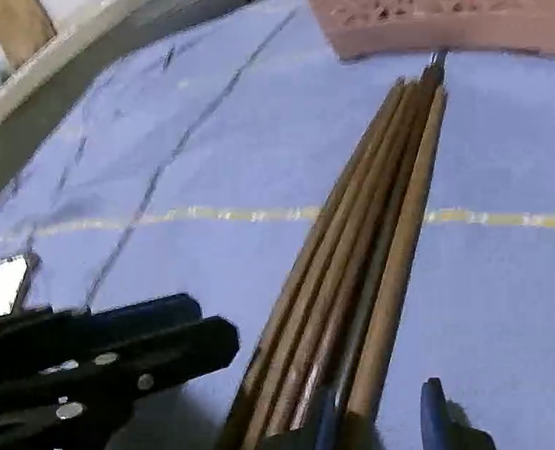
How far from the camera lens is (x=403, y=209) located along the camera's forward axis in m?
0.167

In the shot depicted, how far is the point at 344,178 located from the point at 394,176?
0.074 ft

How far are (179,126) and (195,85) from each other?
0.214 feet

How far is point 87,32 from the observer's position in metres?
0.663

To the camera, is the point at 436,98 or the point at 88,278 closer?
the point at 436,98

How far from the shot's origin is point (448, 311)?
136mm

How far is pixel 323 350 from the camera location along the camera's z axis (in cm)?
13.9

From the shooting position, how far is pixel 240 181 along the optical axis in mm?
236

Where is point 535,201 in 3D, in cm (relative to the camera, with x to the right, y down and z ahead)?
(9.3, -1.1, 14.4)

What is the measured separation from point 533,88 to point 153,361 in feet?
0.661

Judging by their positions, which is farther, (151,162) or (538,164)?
(151,162)

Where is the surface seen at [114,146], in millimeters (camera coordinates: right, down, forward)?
(-144, -71, 368)

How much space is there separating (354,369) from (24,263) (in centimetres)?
29.7

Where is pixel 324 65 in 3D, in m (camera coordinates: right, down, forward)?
(0.027, -0.108, 0.285)

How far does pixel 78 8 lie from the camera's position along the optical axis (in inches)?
42.13

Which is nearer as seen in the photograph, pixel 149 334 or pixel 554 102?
pixel 149 334

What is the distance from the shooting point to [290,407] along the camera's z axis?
0.431 feet

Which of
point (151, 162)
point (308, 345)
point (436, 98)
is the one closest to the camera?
point (308, 345)

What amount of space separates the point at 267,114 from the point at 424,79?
0.326 feet

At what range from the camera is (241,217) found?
21.6cm

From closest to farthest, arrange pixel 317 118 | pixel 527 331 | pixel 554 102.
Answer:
pixel 527 331, pixel 554 102, pixel 317 118

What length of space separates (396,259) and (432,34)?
0.152 meters

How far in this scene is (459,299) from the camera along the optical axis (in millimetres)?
136
